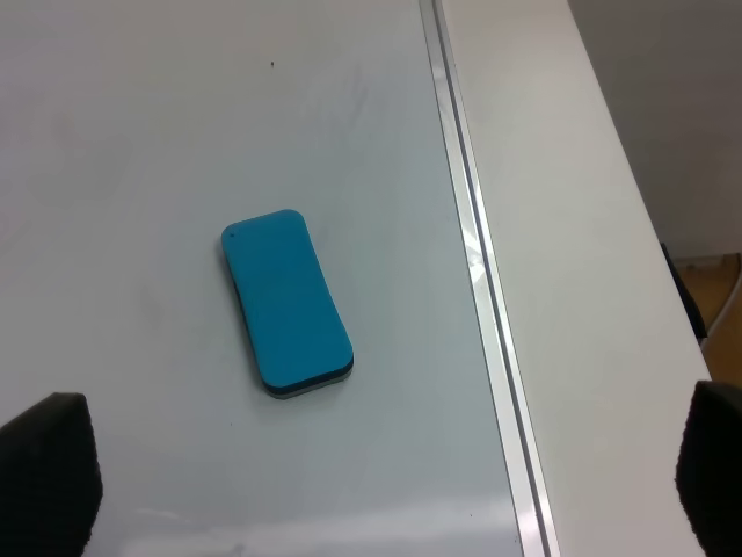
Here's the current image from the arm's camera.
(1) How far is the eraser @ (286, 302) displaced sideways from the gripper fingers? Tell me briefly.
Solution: For the fingers to line up with the eraser @ (286, 302), the hand should shift 4.6cm left.
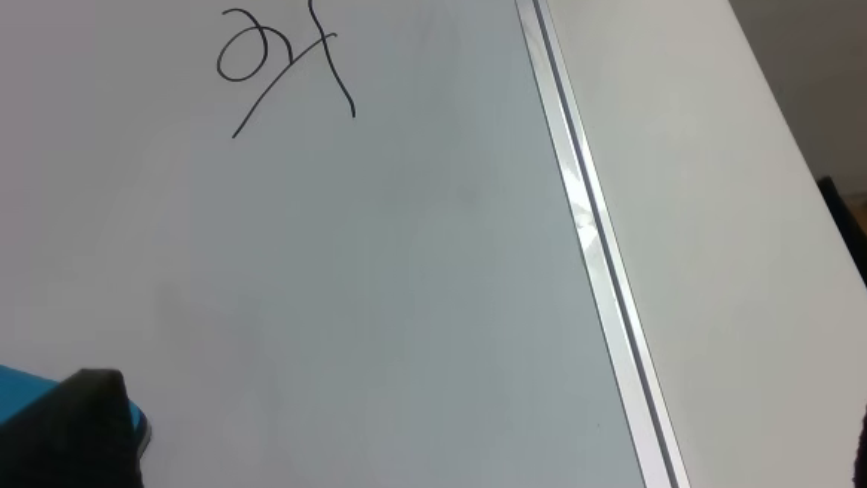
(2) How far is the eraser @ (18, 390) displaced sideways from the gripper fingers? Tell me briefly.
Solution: For the fingers to line up with the eraser @ (18, 390), the hand should shift 19.9cm left.
